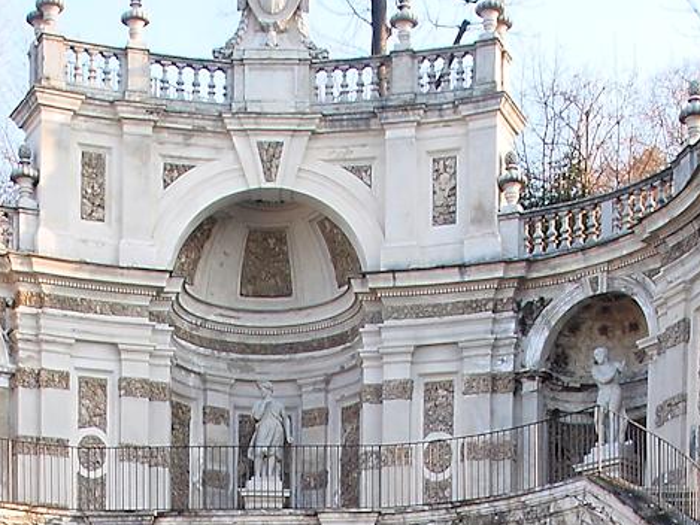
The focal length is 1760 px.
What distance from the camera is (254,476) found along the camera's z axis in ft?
91.9

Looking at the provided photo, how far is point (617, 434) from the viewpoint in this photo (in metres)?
26.8

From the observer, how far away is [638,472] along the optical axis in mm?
25665

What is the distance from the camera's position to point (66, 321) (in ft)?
92.3

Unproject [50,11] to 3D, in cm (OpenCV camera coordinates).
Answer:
(-493, -413, 2902)

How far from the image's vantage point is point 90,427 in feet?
92.3

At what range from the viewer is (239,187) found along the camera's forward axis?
29687mm

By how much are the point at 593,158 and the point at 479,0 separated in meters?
17.2

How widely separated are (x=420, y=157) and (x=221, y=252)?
404cm

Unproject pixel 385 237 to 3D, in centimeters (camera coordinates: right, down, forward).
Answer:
(59, -41, 2952)

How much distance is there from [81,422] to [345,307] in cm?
504

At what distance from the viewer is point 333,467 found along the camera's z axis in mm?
29684

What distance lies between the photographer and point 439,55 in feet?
98.5

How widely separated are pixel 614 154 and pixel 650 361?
20859 millimetres

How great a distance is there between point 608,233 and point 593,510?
6.17 metres

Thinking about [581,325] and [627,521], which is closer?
[627,521]

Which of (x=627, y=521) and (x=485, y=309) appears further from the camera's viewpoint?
(x=485, y=309)

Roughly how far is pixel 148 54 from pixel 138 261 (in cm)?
357

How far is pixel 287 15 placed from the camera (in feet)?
99.4

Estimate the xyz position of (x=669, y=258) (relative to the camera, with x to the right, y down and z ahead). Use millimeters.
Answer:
(4646, -47, 25920)

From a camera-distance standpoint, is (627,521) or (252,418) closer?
(627,521)
